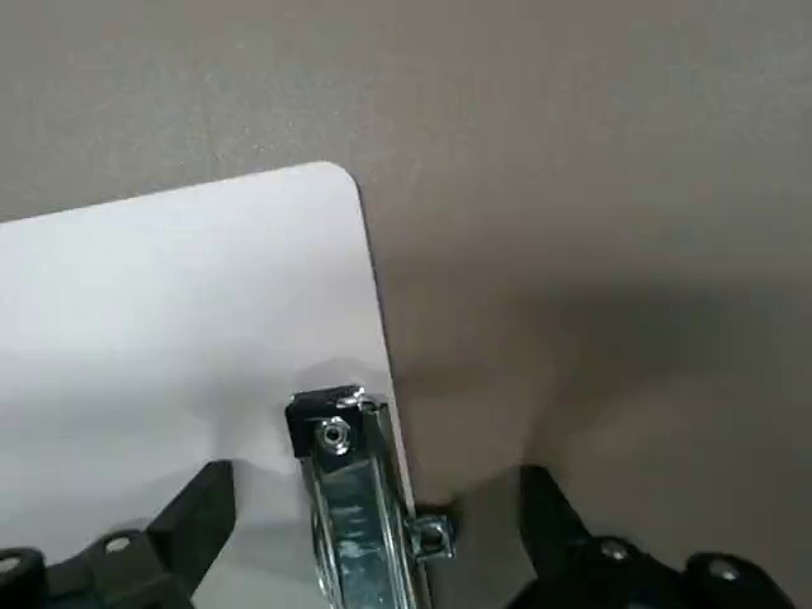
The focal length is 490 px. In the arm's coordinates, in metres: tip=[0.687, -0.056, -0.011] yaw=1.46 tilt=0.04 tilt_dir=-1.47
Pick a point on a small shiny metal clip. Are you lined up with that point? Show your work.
Small shiny metal clip: at (373, 548)
Where the gripper would land: (382, 471)
Gap right in the picture ~ 0.000 m
Gap up in the picture ~ -0.010 m
Picture right, in the arm's axes = (cos(yaw), sin(yaw)) = (cos(1.46), sin(1.46)) = (0.111, 0.994)
Picture up, in the arm's axes = (-sin(yaw), cos(yaw)) = (-0.994, 0.111)
Move = gap right * picture right + gap up * picture up = 0.000 * (0.111, 0.994) + (-0.010) * (-0.994, 0.111) = (0.010, -0.001) m
Target = tip + move = (0.687, -0.056) + (0.010, -0.001) = (0.697, -0.057) m
Length of the move = sqrt(0.010**2 + (-0.001)**2) = 0.010 m
Lined up (within 0.02 m)? 0.010 < 0.02, so yes
